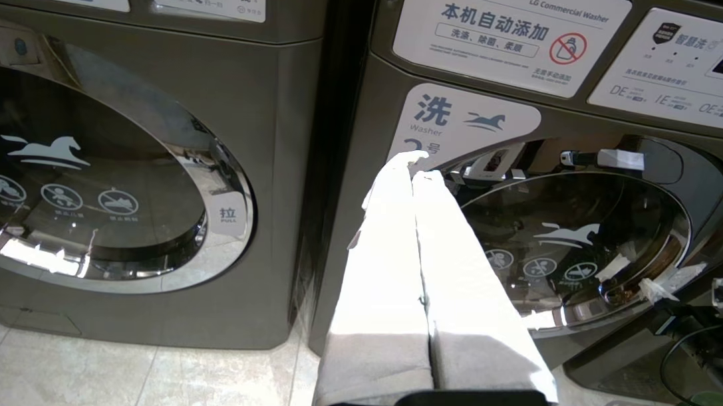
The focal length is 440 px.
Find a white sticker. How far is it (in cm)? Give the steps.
Location: (501, 26)
Edges: (404, 2), (602, 50)
Span in the image = √((602 − 404)² + (50 − 2)²) = 204 px
Physical span ≈ 19.1 cm
Distance from the camera = focal length × physical span ÷ span in the image = 440 × 19.1 ÷ 204 = 41.2 cm
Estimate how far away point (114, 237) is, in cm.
72.8
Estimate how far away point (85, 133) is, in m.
0.550
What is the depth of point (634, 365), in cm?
103.6
